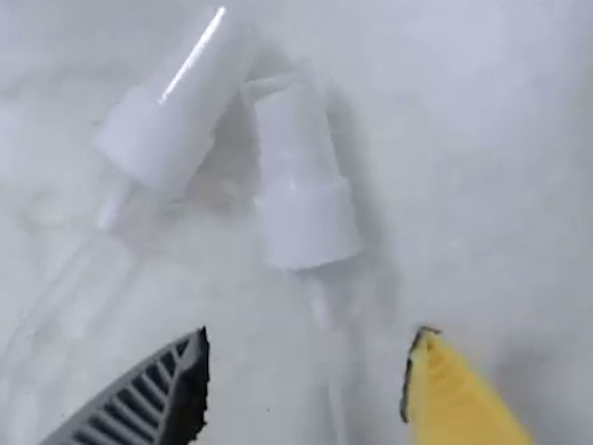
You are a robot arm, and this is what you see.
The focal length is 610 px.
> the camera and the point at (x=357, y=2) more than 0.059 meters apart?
yep
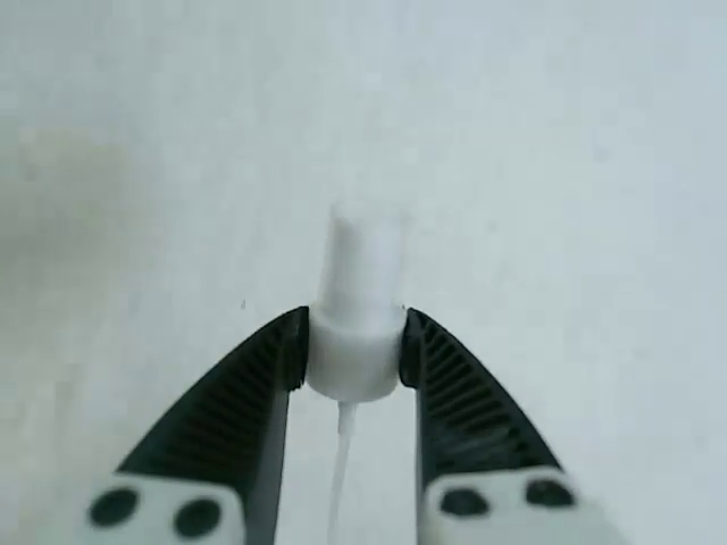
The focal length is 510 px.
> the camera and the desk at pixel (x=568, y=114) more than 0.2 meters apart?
yep
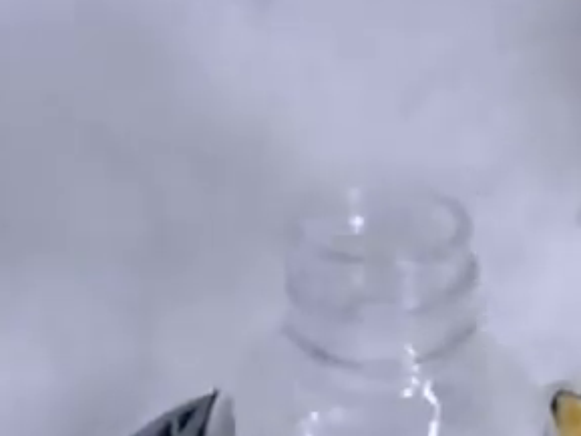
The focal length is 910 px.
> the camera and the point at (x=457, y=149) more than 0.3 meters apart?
nope
